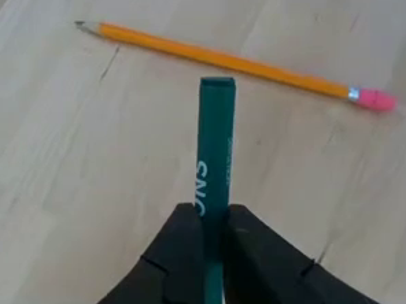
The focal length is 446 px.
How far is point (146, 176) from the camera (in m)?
0.261
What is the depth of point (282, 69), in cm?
28.2
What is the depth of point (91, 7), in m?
0.276
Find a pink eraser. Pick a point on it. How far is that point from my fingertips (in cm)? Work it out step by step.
Where the fingertips would meet: at (218, 232), depth: about 11.0 cm
Pink eraser: at (375, 100), depth: about 27.8 cm
Forward = object depth - fingertip depth = 27.8 - 11.0 = 16.8 cm
Right of the fingertips: about 11.5 cm
Down from the fingertips: about -5.4 cm
Straight-line distance = sqrt(forward^2 + right^2 + down^2) = sqrt(16.8^2 + 11.5^2 + (-5.4)^2) = 21.1 cm
